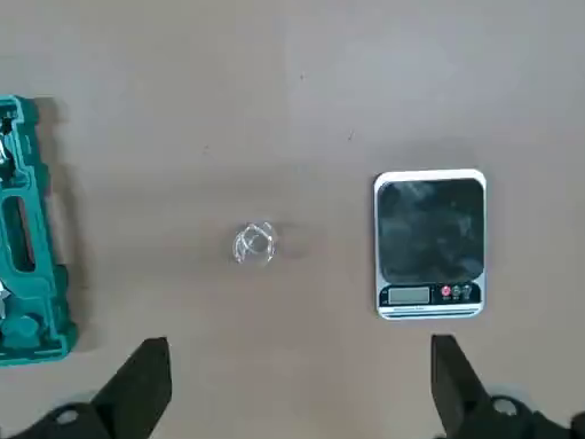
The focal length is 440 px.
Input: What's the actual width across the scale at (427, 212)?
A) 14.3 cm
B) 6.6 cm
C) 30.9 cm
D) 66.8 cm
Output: A)
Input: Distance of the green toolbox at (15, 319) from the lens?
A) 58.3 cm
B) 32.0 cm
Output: A)
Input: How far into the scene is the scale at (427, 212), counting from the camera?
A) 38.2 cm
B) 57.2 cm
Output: B)
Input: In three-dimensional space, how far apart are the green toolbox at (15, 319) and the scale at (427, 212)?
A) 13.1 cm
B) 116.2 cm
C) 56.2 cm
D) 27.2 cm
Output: C)
